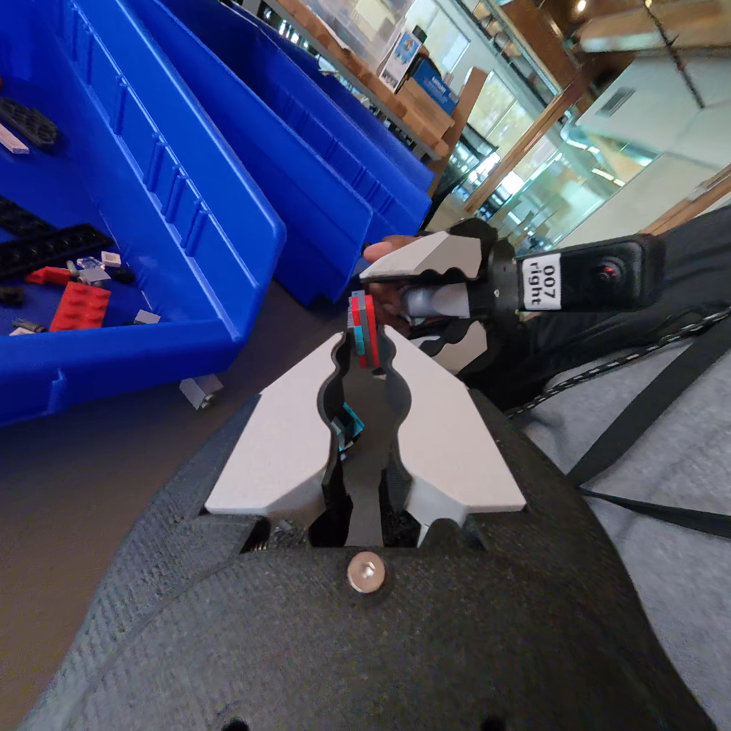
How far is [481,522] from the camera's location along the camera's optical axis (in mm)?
61

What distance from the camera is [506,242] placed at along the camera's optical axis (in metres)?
0.224

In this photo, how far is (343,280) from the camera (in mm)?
233

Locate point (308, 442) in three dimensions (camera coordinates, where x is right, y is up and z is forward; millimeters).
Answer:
(-14, -20, 79)

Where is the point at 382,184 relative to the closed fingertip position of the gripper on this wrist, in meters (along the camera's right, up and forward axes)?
(0.021, 0.207, 0.226)

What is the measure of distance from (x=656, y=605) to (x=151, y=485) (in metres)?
0.264

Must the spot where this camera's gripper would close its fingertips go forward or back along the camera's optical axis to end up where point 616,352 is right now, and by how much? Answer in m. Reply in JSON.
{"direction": "forward", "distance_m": 0.090}

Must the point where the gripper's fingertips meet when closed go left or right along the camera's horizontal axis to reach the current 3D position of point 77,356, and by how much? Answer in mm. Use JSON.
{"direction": "left", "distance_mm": 92}

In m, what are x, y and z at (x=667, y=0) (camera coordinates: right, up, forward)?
(3.234, 3.908, 3.288)

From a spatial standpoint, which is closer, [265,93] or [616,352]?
[616,352]

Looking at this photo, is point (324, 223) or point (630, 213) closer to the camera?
point (324, 223)

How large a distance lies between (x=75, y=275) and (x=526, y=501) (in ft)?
0.722

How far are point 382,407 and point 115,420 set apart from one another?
0.172 m

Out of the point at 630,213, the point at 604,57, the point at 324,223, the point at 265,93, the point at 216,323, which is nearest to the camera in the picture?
the point at 216,323

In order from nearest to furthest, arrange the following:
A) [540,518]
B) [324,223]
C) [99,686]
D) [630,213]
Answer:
1. [99,686]
2. [540,518]
3. [324,223]
4. [630,213]

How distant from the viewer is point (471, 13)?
15.364ft

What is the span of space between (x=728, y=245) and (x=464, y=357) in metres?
0.231

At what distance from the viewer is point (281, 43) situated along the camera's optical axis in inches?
17.27

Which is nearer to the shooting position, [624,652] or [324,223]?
[624,652]

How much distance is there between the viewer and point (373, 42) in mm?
1099

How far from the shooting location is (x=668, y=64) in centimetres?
376.1

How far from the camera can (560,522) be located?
6.1 cm

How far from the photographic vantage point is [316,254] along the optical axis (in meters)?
0.234

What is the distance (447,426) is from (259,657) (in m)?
0.060

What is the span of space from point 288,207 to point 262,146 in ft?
0.129

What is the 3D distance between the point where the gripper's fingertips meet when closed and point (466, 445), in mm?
87

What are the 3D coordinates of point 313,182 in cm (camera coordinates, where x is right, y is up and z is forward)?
(-3.5, 12.3, 20.5)
